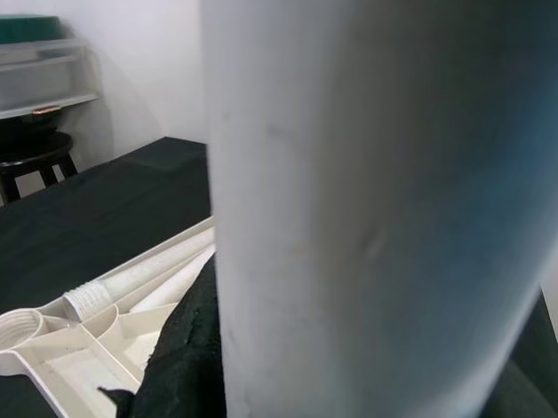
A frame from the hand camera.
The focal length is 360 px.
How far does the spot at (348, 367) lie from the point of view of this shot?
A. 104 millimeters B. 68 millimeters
B

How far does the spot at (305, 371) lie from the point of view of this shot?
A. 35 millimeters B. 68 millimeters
B

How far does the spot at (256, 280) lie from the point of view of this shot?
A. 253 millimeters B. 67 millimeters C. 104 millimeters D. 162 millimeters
B

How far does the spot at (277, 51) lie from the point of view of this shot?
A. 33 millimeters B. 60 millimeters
B

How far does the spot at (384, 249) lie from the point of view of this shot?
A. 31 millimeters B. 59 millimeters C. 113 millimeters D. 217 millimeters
B

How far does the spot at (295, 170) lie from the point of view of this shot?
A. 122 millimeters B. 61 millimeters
B

